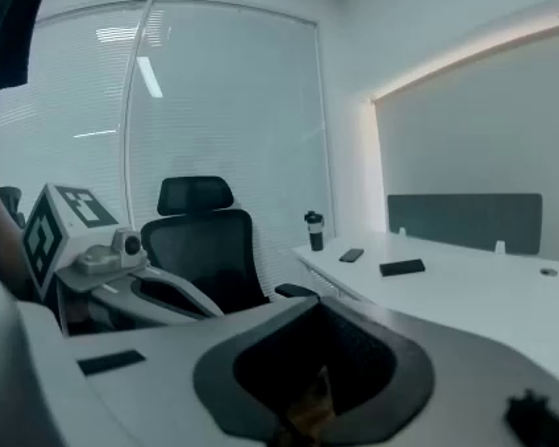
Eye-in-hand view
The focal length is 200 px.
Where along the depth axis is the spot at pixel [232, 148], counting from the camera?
Around 1065 mm.

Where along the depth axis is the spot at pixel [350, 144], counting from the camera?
Around 1241 mm.

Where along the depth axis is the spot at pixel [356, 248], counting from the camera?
Around 982 mm.

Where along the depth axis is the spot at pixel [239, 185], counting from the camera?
Around 1100 mm.

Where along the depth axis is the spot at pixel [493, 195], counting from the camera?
Around 495 mm.

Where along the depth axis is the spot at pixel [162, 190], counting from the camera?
Around 872 mm.

